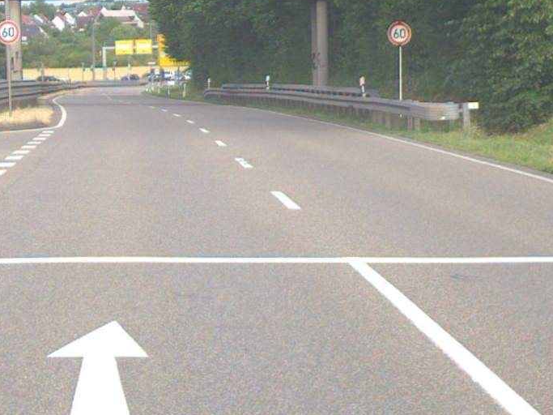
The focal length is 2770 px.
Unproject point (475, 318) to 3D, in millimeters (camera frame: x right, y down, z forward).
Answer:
(1161, 640, 16332)

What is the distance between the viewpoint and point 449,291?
1820cm

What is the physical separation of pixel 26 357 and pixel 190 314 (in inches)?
109

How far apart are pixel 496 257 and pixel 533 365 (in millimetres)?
7404

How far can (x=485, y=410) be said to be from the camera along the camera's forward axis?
12047mm

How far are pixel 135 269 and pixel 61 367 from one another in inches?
250

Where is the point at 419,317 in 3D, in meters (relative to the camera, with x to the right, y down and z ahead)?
(0.84, 0.64, 16.31)

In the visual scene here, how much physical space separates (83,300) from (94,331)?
199 centimetres

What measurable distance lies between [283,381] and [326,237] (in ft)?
35.7

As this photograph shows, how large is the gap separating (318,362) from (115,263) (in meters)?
6.63

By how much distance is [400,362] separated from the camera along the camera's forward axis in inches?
550

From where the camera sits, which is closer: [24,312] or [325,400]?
[325,400]

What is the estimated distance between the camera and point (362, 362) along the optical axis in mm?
13954

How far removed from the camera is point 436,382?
42.9 ft

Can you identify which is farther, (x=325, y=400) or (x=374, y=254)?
(x=374, y=254)

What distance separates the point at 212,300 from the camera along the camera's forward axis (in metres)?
17.4

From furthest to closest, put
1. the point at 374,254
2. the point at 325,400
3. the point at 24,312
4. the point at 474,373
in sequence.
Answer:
1. the point at 374,254
2. the point at 24,312
3. the point at 474,373
4. the point at 325,400

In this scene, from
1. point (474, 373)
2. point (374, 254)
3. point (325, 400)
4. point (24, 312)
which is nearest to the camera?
point (325, 400)

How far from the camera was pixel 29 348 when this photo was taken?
1454cm

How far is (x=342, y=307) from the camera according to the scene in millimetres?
16946

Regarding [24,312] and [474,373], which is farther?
[24,312]

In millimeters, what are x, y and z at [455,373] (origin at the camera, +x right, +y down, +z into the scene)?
(861, 790, 13449)

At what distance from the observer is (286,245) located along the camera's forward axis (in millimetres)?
22881
